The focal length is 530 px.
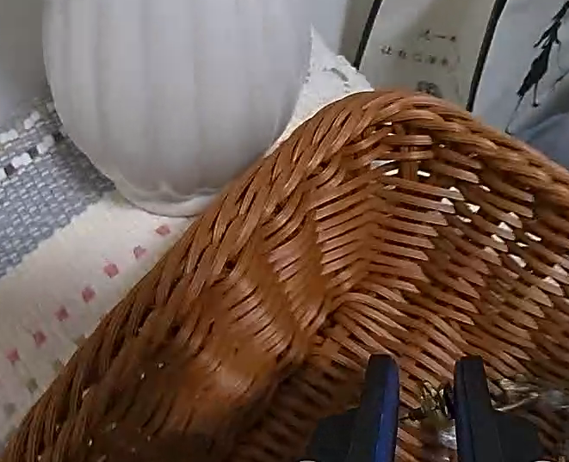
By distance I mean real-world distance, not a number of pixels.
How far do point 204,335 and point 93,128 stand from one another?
7.1cm

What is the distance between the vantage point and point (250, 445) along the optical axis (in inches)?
6.12

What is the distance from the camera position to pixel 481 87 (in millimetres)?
315

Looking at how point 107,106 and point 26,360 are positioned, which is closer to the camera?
point 107,106

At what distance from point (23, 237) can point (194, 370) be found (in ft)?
0.368

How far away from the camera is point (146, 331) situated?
115 mm

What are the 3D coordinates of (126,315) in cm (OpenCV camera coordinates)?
(-3.7, 1.9, 11.7)

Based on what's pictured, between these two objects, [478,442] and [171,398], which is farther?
[171,398]

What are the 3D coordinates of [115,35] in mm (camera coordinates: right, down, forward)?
(-46, -49, 127)

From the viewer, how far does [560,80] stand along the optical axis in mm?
468

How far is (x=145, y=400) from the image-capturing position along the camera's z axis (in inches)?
4.70

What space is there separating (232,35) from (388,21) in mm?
241

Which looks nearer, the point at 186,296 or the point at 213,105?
the point at 186,296

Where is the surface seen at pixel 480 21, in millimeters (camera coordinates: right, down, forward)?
(111, -126, 282)

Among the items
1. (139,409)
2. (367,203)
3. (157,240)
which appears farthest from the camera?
(157,240)

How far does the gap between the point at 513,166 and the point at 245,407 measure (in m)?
0.107

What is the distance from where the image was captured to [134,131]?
15.0 centimetres

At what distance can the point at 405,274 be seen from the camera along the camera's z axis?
177 millimetres

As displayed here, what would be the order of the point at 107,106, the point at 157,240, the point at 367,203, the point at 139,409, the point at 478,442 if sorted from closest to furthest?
the point at 478,442
the point at 139,409
the point at 107,106
the point at 367,203
the point at 157,240

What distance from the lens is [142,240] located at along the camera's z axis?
7.94 inches

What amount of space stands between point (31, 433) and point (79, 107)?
0.297ft

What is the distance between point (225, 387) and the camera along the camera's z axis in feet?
0.473

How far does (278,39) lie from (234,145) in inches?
1.44
